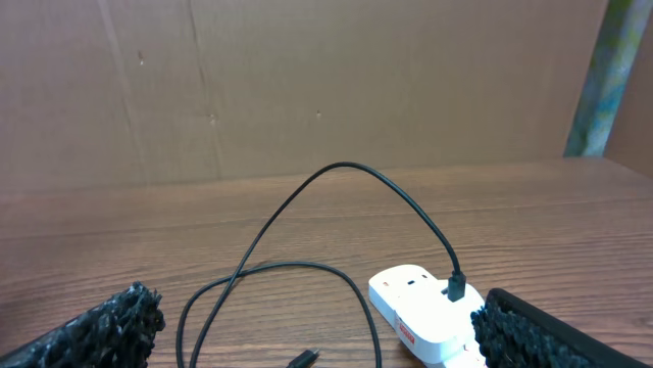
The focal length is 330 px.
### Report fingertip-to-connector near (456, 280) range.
194 mm.

